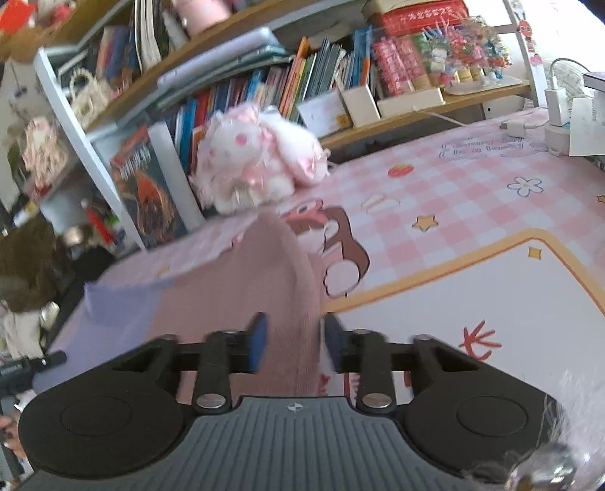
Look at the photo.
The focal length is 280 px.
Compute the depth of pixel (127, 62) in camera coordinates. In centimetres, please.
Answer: Roughly 42.9 cm.
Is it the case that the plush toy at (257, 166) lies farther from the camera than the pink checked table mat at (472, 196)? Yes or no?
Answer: Yes
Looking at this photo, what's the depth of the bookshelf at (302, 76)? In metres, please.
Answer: About 0.461 m.
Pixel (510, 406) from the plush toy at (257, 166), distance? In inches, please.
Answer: Around 16.4 in.
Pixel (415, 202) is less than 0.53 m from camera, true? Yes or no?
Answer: Yes
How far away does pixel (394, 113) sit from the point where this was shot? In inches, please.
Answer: Roughly 17.1 in.
